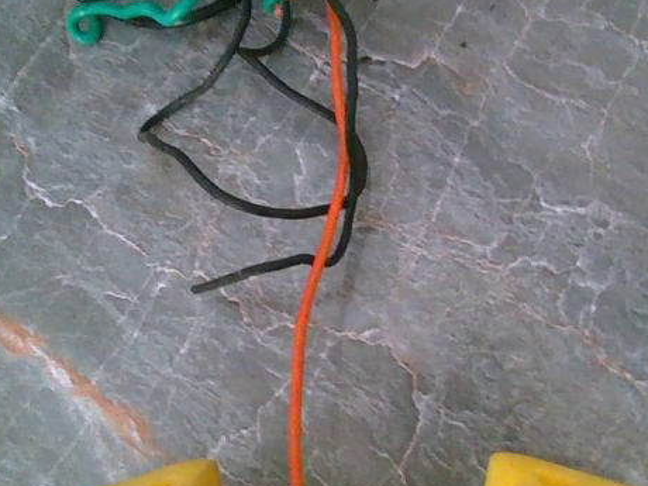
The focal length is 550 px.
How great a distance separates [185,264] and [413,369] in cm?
5.1

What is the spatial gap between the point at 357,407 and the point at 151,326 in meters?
0.04

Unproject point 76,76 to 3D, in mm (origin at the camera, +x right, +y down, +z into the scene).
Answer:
(-57, -38, 132)

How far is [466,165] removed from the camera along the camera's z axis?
108mm

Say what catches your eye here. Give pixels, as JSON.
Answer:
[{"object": "orange-red cable", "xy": [300, 364]}]

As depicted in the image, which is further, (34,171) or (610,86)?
(34,171)

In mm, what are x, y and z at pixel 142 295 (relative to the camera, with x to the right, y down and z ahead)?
(-37, 11, 114)

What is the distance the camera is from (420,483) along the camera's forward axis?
3.68 inches

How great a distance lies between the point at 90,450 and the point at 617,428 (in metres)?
0.10

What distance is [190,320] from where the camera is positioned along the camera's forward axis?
0.11 metres

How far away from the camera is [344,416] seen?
0.10 meters

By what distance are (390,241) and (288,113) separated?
0.118 feet

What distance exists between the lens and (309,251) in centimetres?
10.9

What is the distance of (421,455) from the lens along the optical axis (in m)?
0.10

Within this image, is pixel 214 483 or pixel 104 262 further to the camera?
pixel 104 262

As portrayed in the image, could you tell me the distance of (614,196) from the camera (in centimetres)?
10.1

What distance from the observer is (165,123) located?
12.4cm
